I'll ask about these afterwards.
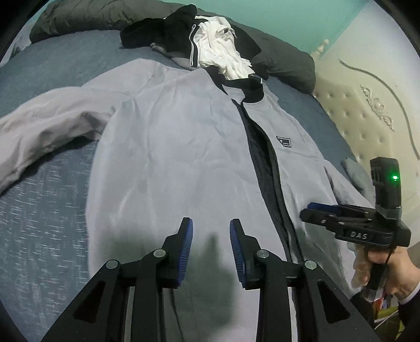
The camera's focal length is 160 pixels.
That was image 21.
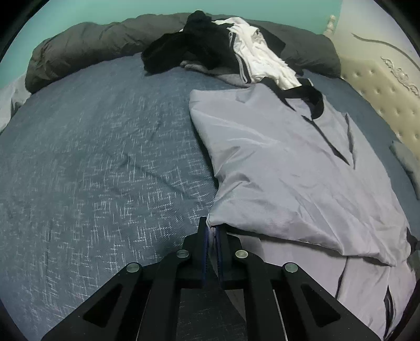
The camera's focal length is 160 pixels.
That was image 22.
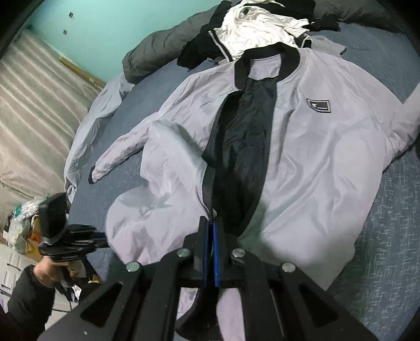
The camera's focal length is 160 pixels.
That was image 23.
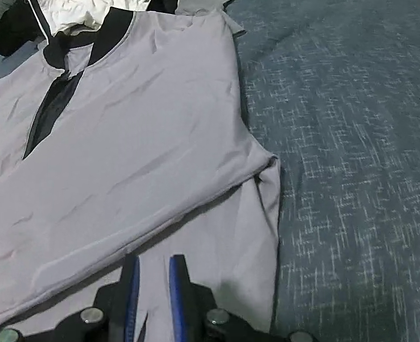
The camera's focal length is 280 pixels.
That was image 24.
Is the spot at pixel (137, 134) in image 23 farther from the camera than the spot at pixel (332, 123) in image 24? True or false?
True
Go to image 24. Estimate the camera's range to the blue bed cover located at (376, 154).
214 millimeters
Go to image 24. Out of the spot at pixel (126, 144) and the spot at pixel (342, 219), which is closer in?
The spot at pixel (342, 219)
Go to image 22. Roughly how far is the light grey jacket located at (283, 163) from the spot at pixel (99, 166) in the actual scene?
232 millimeters
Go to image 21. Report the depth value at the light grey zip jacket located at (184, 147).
205 millimeters
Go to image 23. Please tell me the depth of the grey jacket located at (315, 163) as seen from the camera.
183 millimeters
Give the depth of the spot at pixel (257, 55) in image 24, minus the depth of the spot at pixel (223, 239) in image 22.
221 millimeters
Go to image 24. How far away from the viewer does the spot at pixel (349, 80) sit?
267 millimeters
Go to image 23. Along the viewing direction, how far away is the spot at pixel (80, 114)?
1269 millimeters
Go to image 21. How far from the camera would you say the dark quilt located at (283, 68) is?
743 millimeters
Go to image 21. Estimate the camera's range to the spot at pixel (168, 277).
64 millimeters
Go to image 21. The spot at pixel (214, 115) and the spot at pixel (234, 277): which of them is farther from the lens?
The spot at pixel (214, 115)
